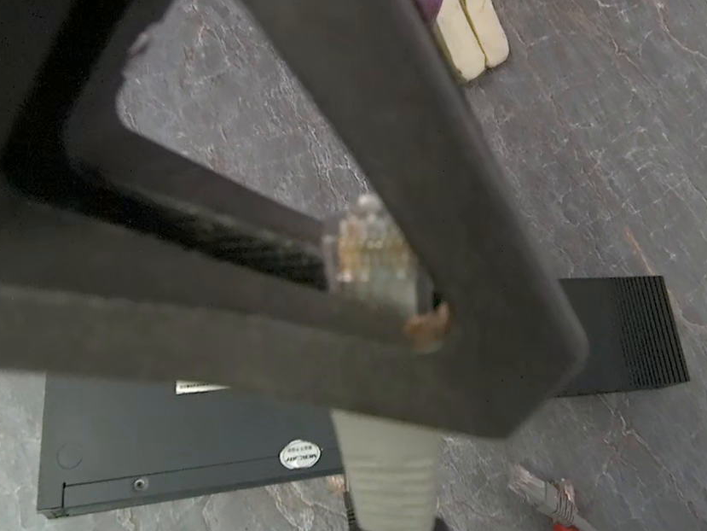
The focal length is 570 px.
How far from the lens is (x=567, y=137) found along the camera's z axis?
42.7cm

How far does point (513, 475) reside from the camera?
12.56 inches

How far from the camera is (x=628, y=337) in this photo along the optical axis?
356 mm

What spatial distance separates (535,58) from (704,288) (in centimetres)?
20.8

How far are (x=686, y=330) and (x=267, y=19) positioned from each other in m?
0.436

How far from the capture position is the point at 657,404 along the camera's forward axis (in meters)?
0.375

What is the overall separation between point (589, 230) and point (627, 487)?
0.525 feet

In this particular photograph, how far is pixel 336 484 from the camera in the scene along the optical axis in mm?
322

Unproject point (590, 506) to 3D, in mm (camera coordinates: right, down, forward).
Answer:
(144, 135, 347)

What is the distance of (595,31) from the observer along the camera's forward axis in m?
0.467

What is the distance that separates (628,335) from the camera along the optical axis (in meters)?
0.356

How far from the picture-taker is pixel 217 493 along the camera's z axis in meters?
0.307

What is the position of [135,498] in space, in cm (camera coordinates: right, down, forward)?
(-10.0, 10.0, 28.2)

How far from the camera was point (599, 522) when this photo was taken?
345 millimetres

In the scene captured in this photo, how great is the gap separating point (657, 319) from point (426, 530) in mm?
338

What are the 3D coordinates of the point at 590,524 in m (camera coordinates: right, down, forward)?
(0.142, 0.143, 0.343)

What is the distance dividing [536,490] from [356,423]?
11.11 inches
